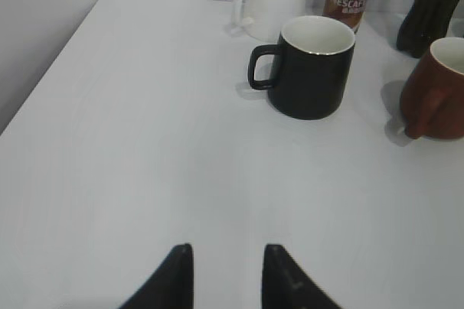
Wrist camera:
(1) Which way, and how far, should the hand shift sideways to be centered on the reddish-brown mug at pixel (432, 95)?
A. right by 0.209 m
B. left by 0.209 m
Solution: A. right by 0.209 m
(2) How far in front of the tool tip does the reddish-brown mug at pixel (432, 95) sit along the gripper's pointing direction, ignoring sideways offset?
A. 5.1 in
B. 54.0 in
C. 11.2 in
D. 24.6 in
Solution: C. 11.2 in
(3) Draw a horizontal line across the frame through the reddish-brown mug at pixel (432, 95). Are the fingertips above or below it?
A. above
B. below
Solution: B. below
